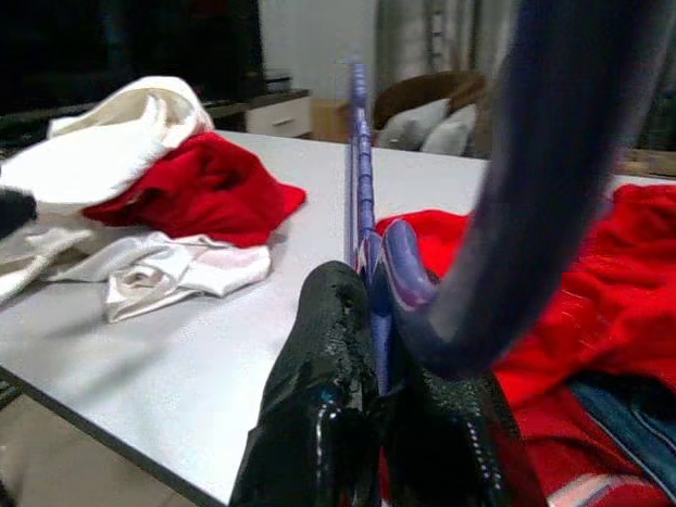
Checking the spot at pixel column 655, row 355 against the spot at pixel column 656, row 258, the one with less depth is the spot at pixel column 655, row 355.
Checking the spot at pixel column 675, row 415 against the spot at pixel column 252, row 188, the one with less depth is the spot at pixel column 675, row 415.
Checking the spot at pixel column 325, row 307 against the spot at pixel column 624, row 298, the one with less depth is the spot at pixel column 325, row 307.
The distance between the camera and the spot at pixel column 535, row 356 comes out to 20.1 centimeters.
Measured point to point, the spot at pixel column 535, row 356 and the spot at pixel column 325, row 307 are 16.2 centimeters apart.
